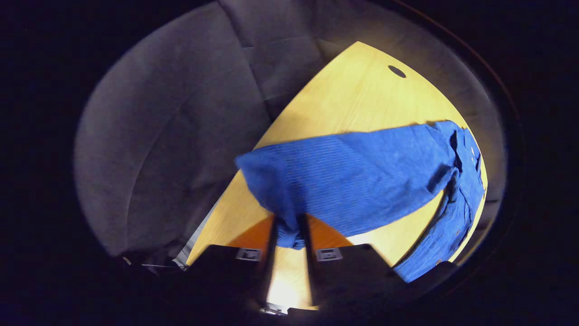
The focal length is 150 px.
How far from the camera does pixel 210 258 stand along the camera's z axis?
6.3 centimetres
